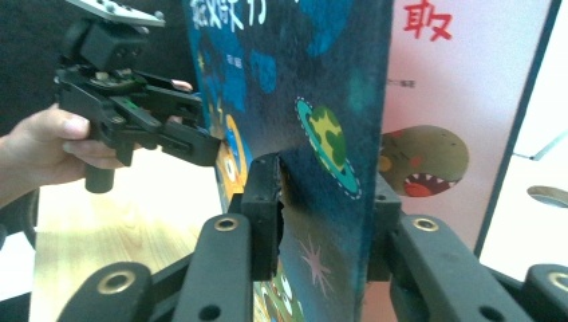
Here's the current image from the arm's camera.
Estimate the camera's range to pixel <326, 136>.
69 mm.
Estimate the camera's range to pixel <105, 15>.
209 mm.
Estimate the camera's range to pixel <51, 95>.
994 mm.
Estimate the camera's range to pixel <90, 117>.
215 mm.
Estimate the camera's range to pixel <32, 152>.
244 mm.
Estimate the camera's range to pixel <399, 246>.
67 mm.
Looking at this photo, what's the depth of pixel <141, 35>?
248 mm.
